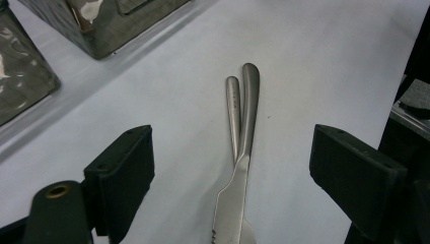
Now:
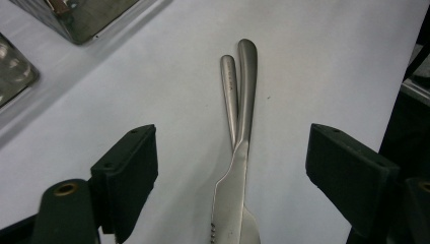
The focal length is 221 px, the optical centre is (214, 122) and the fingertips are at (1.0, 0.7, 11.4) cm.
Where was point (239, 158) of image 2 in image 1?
[241, 170]
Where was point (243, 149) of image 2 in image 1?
[245, 163]
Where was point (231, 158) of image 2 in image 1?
[233, 170]
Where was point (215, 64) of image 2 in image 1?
[221, 84]
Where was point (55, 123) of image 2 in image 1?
[71, 129]
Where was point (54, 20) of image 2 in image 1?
[79, 37]
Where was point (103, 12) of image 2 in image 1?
[123, 32]
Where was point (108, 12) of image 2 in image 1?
[126, 32]
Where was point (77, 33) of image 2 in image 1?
[98, 49]
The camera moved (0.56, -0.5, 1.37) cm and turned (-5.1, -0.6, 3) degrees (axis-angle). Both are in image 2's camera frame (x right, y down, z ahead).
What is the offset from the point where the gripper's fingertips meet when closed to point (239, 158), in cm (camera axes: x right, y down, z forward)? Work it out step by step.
Same point in image 1: (241, 170)
Lens distortion: small, but the point shifts too little to triangulate reliably
Depth by eye ≈ 16.1 cm
Right of the camera = (x - centre x) · depth / focal length = (239 - 214) · 16.1 / 221 = 1.8 cm
Down from the camera = (y - centre y) · depth / focal length = (158 - 122) · 16.1 / 221 = 2.6 cm
Offset = (right, down, depth) - fingertips = (1.8, 2.6, 16.1) - (1.0, 0.7, 11.4) = (0.8, 1.9, 4.7) cm
Would the fingertips close on that exact spot? no
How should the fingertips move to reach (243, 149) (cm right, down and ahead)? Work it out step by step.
Same point in image 1: (245, 163)
Lens distortion: small
Without the rotation = (245, 163) rotated by (5.1, 0.6, -3) degrees = (249, 141)
Disparity in y = 141 - 149 = -8 px, too small to triangulate
Depth by eye ≈ 16.4 cm
Right of the camera = (x - centre x) · depth / focal length = (243 - 214) · 16.4 / 221 = 2.2 cm
Down from the camera = (y - centre y) · depth / focal length = (149 - 122) · 16.4 / 221 = 2.0 cm
Offset = (right, down, depth) - fingertips = (2.2, 2.0, 16.4) - (1.0, 0.7, 11.4) = (1.2, 1.3, 5.0) cm
Would the fingertips close on that exact spot? no
